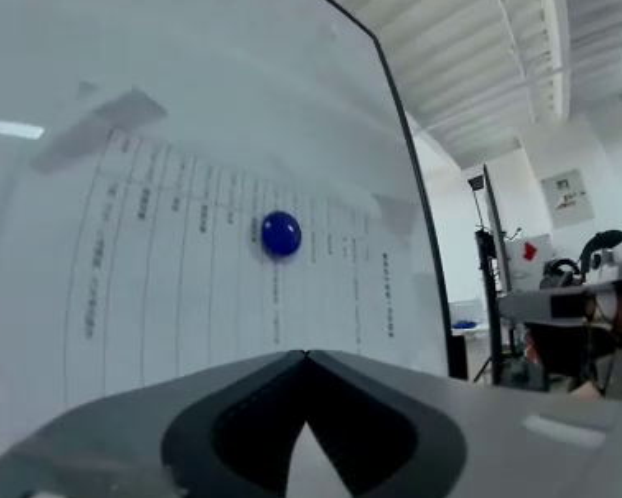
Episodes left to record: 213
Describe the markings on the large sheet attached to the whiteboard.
The sheet has rows of dark printed text separated by thin lines.
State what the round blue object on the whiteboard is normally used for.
Holding paper to a board
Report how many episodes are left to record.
There are 213 episodes left to record.
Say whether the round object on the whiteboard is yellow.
No, the round object is blue.
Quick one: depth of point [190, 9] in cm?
13.4 cm
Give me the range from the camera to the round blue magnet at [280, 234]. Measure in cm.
14.8 cm
